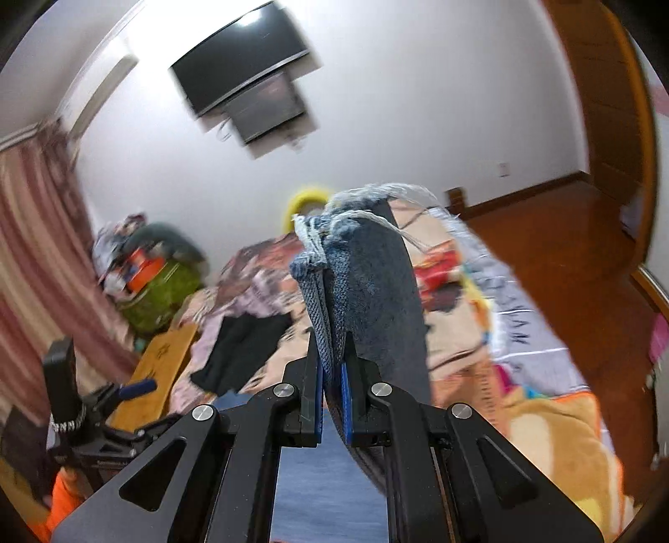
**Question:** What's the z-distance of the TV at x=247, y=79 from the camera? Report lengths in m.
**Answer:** 1.027 m

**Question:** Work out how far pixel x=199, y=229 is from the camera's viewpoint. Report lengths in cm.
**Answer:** 164.7 cm

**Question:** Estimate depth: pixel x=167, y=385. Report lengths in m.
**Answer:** 0.664 m

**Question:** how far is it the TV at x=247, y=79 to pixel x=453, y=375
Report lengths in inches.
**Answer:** 59.5 in

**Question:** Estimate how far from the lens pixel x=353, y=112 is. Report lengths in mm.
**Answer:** 1201 mm

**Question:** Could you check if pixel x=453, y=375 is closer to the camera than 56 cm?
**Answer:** yes

